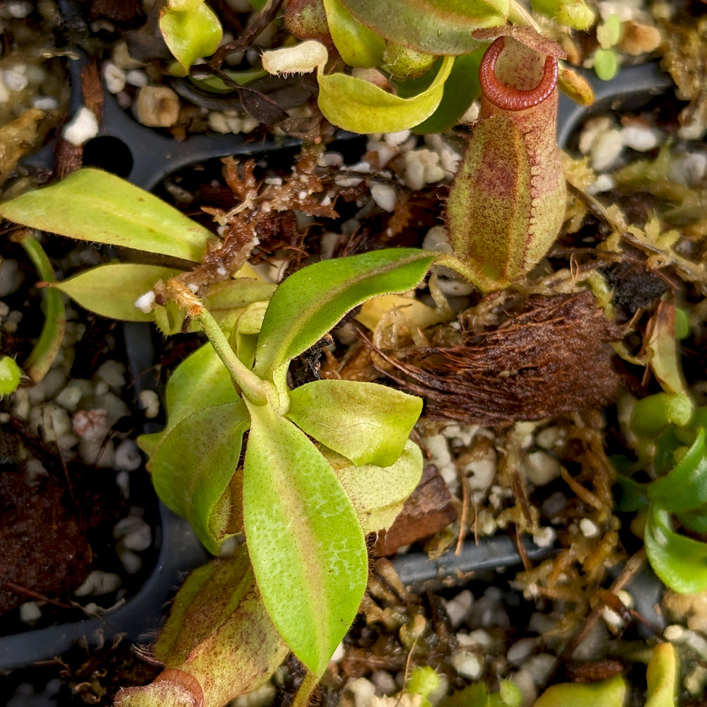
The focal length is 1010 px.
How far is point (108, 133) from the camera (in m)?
0.133
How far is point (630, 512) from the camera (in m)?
0.142
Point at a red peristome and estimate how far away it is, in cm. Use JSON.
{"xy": [512, 92], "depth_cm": 11.5}
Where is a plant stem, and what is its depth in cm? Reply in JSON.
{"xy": [49, 308], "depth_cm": 13.1}
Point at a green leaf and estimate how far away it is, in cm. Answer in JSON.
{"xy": [300, 537], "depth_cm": 11.0}
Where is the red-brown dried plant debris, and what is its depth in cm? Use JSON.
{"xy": [518, 365], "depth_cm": 13.0}
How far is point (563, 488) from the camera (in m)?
0.144
